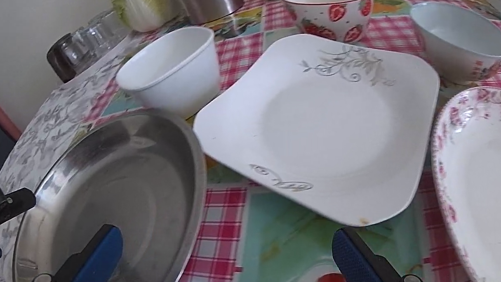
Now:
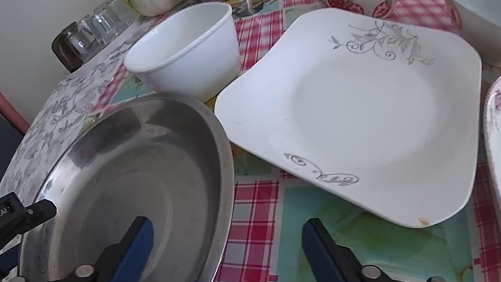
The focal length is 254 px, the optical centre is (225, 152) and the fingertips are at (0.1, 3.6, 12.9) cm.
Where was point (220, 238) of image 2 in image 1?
[190, 237]
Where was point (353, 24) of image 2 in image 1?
[323, 49]
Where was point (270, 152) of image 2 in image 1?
[238, 164]
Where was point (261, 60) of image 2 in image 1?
[238, 82]
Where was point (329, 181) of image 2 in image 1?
[285, 187]
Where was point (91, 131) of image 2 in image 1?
[83, 141]
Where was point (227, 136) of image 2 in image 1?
[202, 149]
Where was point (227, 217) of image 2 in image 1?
[197, 219]
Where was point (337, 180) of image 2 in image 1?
[292, 186]
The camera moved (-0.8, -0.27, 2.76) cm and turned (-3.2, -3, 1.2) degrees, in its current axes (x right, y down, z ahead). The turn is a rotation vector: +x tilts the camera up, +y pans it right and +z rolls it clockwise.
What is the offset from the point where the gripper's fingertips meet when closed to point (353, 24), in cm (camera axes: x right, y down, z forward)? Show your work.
Match in image 1: (323, 49)
Lens distortion: too large to triangulate
Depth: about 18.5 cm
Right of the camera: about 11.5 cm
Down from the camera: about -11.4 cm
Offset = (right, down, depth) - fingertips = (11.5, -11.4, 18.5) - (0.1, 3.6, 12.9) = (11.4, -15.0, 5.6) cm
Would closing now pinch that exact spot? no
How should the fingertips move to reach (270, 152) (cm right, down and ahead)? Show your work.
Match in image 1: (238, 164)
Lens distortion: small
Without the rotation = (238, 164) rotated by (3.2, 3, -1.2) degrees = (251, 149)
Parallax in x = 251 - 270 = -19 px
Pixels from centre = 251 - 225 = 26 px
Depth = (focal length * move right - pixels from centre * move ahead) / parallax = (254 * (-0.8) - 26 * 2.76) / (-19) = (-203.2 - 71.76) / (-19) = -274.96 / (-19) = 14.5 cm
Right of the camera = (x - centre x) * depth / focal length = (270 - 225) * 14.5 / 254 = 2.6 cm
Down from the camera = (y - centre y) * depth / focal length = (152 - 152) * 14.5 / 254 = 0.0 cm
Offset = (right, down, depth) - fingertips = (2.6, 0.0, 14.5) - (0.1, 3.6, 12.9) = (2.5, -3.6, 1.6) cm
Would closing now pinch that exact spot? no
